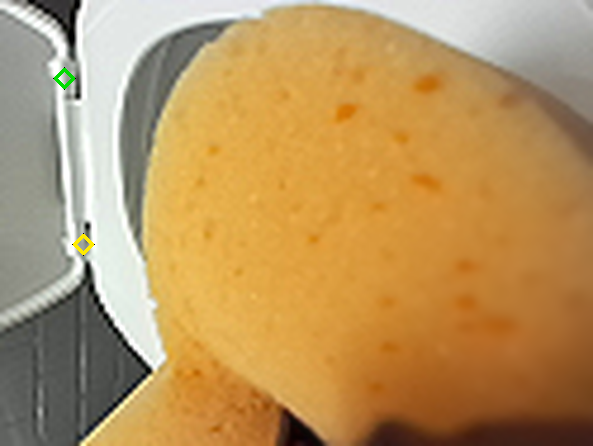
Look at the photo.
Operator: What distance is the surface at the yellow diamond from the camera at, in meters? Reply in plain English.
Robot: The depth of the surface at the yellow diamond is 0.432 m.
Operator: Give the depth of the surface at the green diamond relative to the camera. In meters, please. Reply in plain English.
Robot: The camera's distance to the surface at the green diamond comes out to 0.404 m.
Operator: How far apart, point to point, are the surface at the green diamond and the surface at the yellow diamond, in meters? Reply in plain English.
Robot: The direct distance between the surface at the green diamond and the surface at the yellow diamond works out to 0.174 m.
